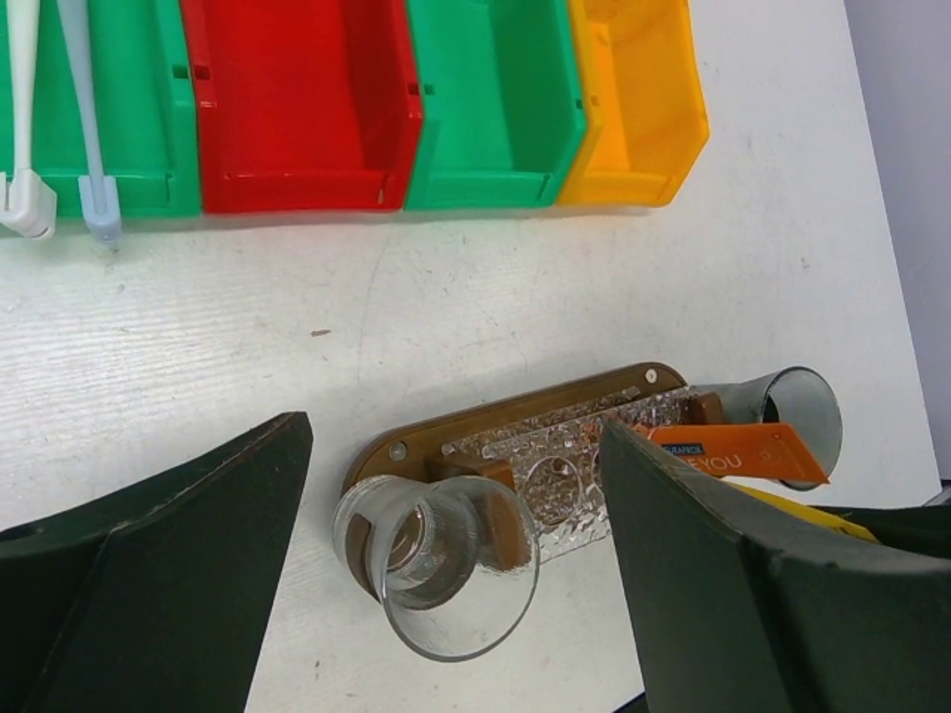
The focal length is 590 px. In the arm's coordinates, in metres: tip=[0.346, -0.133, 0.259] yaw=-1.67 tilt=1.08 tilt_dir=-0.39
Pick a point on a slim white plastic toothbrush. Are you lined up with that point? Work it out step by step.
Slim white plastic toothbrush: pixel (27, 211)
Spot straight below the gripper: (283, 431)
Gap right in the picture ≈ -0.127 m
Gap up in the picture ≈ 0.096 m
Picture right, in the arm's axes = (cos(yaw), sin(yaw)) = (cos(-1.67), sin(-1.67)) = (-0.099, -0.995)
Picture up, in the arm's axes = (-sin(yaw), cos(yaw)) = (0.995, -0.099)
Move = gap right · picture right + gap up · picture up = -0.127 · (-0.099, -0.995) + 0.096 · (0.995, -0.099) = (0.108, 0.117) m
New position = tip + move = (0.346, -0.133) + (0.108, 0.117) = (0.454, -0.016) m
Distance to move = √(0.108² + 0.117²) = 0.159 m
Lined up (within 0.02 m)? 0.159 ≥ 0.02, so no
